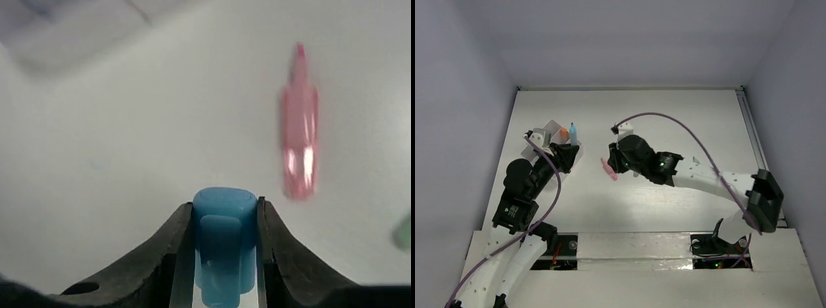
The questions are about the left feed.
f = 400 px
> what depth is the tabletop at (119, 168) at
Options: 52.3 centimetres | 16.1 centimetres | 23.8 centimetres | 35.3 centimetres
35.3 centimetres
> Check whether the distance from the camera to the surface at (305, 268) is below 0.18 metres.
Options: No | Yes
Yes
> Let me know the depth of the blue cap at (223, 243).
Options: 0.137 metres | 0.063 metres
0.137 metres
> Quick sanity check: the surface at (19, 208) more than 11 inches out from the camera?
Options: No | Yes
Yes
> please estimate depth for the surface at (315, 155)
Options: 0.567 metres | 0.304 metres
0.304 metres
